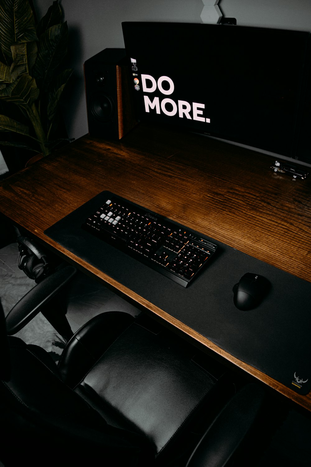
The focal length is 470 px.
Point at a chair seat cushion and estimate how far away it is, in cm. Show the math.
Position in the image: (147, 382)
Edge pixels: (91, 365), (206, 401)
Size in the image = √((206 - 91)² + (401 - 365)²) = 121 px
Actual size ≈ 35.1 cm
Depth = focal length × actual size / size in the image = 470 × 35.1 / 121 = 136.3 cm
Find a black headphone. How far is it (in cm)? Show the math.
Position in the image: (32, 259)
Edge pixels: (20, 235), (42, 279)
Size in the image = √((42 - 20)² + (279 - 235)²) = 49 px
Actual size ≈ 17.4 cm
Depth = focal length × actual size / size in the image = 470 × 17.4 / 49 = 166.9 cm
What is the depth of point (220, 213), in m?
1.504
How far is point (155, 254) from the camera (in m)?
1.375
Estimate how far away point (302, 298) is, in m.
1.248
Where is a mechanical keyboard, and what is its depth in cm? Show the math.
Position in the image: (151, 238)
Edge pixels: (93, 212), (205, 265)
Size in the image = √((205 - 93)² + (265 - 212)²) = 124 px
Actual size ≈ 36.9 cm
Depth = focal length × actual size / size in the image = 470 × 36.9 / 124 = 139.9 cm
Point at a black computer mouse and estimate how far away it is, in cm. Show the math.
Position in the image: (250, 291)
Edge pixels: (236, 307), (263, 276)
Size in the image = √((263 - 236)² + (307 - 276)²) = 41 px
Actual size ≈ 10.7 cm
Depth = focal length × actual size / size in the image = 470 × 10.7 / 41 = 122.7 cm
